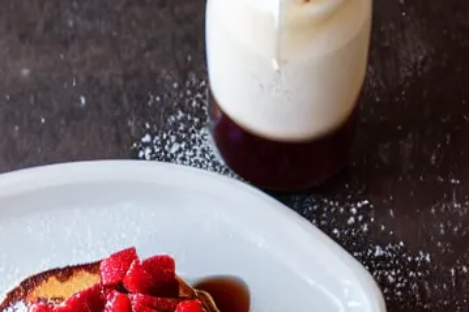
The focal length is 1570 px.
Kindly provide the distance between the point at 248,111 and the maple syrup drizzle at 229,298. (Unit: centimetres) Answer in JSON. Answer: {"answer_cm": 7.7}
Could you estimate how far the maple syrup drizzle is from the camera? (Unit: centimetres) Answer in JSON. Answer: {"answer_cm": 64.4}
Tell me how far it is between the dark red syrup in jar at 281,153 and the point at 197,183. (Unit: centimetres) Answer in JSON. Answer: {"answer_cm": 3.7}
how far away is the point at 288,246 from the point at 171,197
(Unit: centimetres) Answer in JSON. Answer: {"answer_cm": 5.4}
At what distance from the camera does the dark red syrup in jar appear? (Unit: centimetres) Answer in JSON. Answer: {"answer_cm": 65.6}
